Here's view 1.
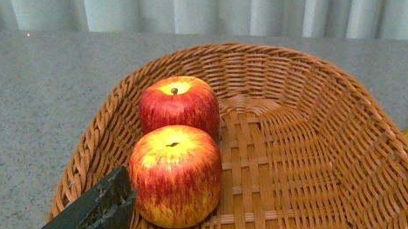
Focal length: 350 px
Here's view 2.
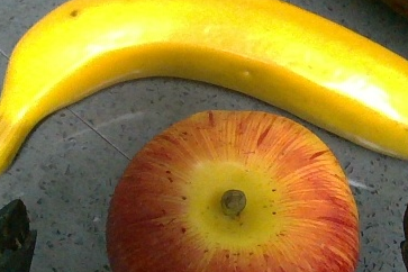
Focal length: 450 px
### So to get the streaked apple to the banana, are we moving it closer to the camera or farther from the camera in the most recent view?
farther

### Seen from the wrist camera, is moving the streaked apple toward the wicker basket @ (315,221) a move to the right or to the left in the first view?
right

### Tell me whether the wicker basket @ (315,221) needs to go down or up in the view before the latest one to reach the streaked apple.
up

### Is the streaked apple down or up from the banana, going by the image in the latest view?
down

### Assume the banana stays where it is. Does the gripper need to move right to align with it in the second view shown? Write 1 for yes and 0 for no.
1

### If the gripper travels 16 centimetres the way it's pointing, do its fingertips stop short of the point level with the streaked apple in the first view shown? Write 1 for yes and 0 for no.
0

